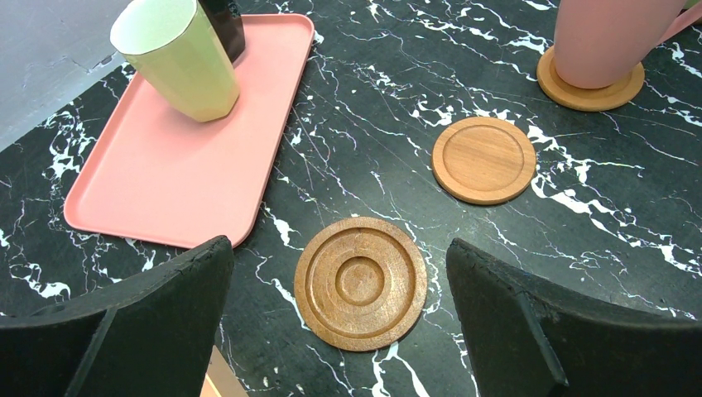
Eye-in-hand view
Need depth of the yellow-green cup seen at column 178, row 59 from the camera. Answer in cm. 31.2 cm.
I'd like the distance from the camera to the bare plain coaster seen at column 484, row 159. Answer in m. 0.320 m.
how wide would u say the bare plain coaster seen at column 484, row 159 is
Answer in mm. 89 mm.
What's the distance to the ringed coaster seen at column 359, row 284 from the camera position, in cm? 29.5 cm.
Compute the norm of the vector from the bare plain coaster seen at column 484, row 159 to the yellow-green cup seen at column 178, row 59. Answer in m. 0.285 m.
